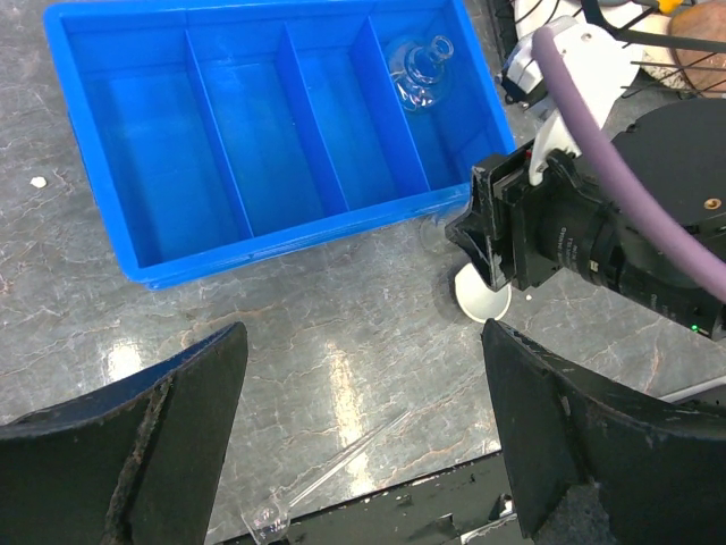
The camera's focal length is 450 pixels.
Q1. Is the blue tray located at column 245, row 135 left or right of the gripper, and by how much in centimetres? Just the number. Count right as positive.
A1. -11.2

Q2. How far forward must the end effector still travel before its fingertips draw even with the blue tray in centimetres? Just the number.
A2. 27.9

